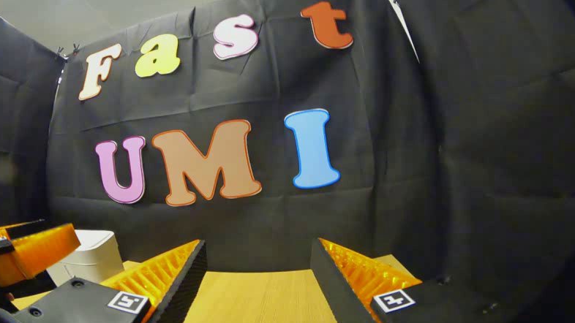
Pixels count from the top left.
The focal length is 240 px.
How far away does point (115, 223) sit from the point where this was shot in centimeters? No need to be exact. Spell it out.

eighty centimetres

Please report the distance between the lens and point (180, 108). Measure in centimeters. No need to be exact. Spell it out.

eighty-two centimetres

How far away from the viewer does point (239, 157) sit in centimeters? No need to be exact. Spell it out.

eighty centimetres

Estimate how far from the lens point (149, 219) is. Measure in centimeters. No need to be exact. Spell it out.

eighty centimetres

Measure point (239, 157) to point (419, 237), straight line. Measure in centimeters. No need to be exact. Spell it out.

seventy-four centimetres

